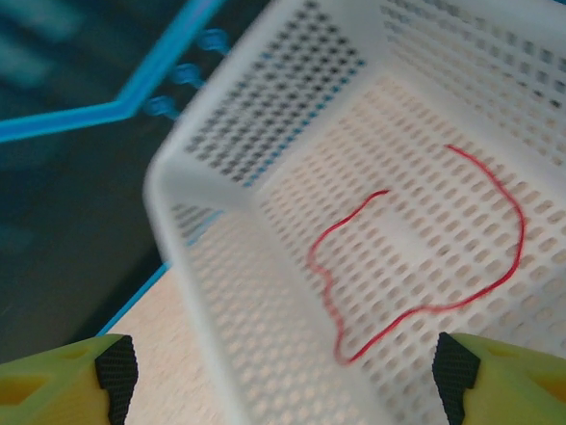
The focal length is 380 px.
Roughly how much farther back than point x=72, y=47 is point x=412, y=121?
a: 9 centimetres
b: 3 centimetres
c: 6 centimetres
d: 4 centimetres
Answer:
d
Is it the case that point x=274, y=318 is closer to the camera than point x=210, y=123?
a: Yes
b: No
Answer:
a
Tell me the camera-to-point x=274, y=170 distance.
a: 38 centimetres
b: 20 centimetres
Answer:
a
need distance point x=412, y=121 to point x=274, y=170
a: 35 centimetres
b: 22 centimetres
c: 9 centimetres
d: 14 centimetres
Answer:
d
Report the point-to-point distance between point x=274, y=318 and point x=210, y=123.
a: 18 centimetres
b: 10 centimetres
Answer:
a
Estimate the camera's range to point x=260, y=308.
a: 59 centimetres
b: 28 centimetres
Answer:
b
